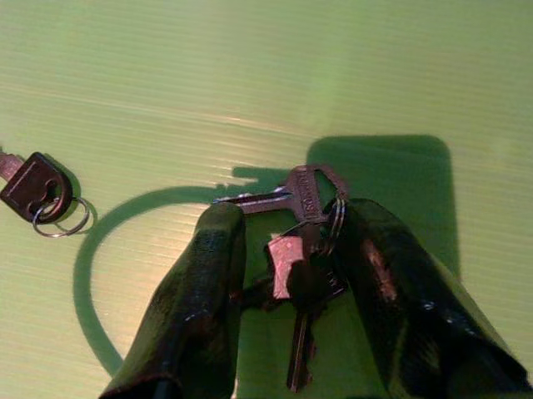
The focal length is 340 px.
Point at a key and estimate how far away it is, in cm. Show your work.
Position in the image: (36, 179)
Opposite edges: (36, 152), (36, 211)
Size in pixels = 211 − 152 = 59 px
Actual size ≈ 2.2 cm
Depth = focal length × actual size ÷ size in pixels = 340 × 2.2 ÷ 59 = 12.7 cm
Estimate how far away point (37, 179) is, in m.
0.118
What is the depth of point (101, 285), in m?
0.114
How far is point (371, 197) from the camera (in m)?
0.110
